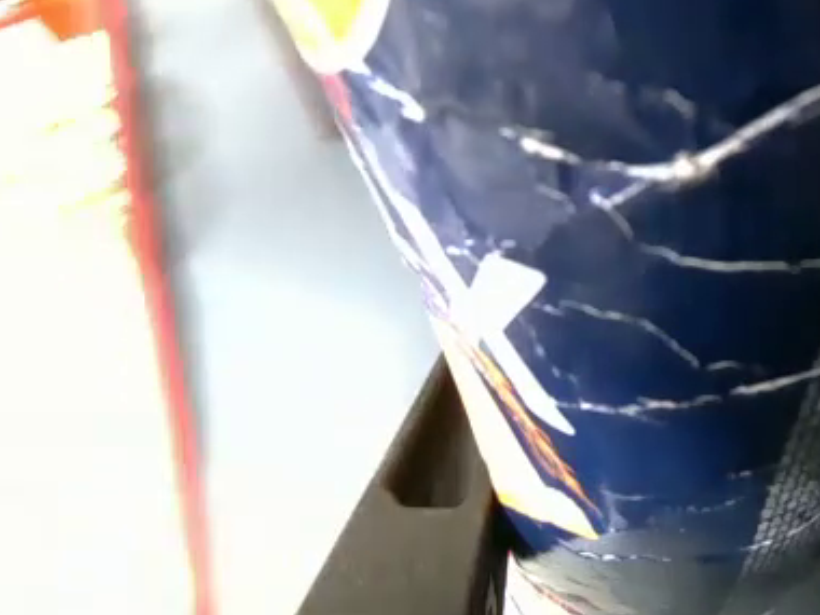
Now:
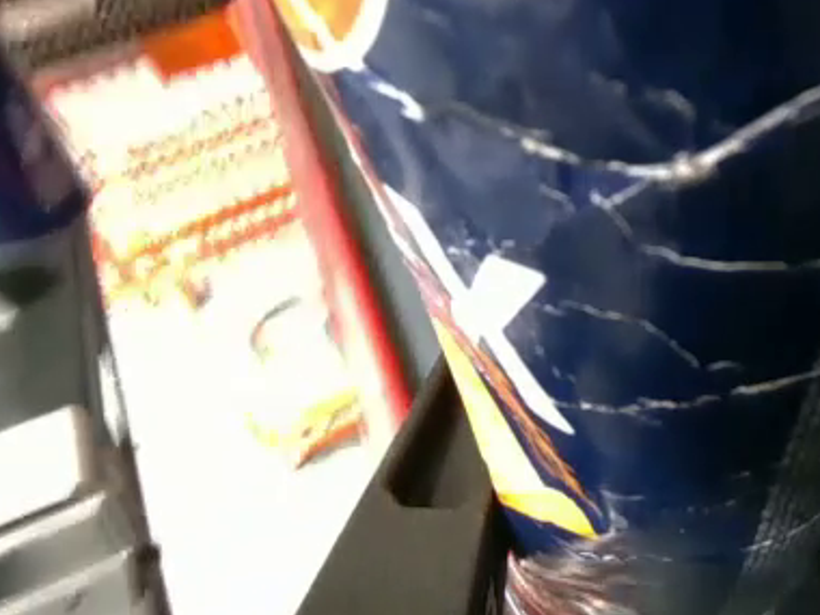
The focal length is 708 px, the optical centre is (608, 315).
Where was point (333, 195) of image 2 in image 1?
[144, 240]
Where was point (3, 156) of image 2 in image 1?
out of view
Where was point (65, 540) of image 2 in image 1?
out of view
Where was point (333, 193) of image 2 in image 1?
[145, 237]
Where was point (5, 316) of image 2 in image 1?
out of view
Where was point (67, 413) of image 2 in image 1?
out of view
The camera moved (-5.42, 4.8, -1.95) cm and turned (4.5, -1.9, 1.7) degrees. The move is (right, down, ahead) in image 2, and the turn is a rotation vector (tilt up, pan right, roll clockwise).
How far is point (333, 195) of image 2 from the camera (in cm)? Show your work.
In image 1: (144, 240)
Lens distortion: small
Corrected for the turn = (144, 240) rotated by (-4.5, 1.9, -1.7) degrees = (178, 310)
Parallax in x = 178 - 333 = -155 px
Pixels from centre = 178 - 608 = -430 px
Depth = (focal length * move right - pixels from centre * move ahead) / parallax = (708 * (-5.42) - (-430) * (-1.95)) / (-155) = (-3837.36 - 838.5) / (-155) = -4675.86 / (-155) = 30.2 cm
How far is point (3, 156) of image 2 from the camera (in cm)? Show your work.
In image 1: out of view, so can't triangulate
Depth by eye ≈ 22.9 cm
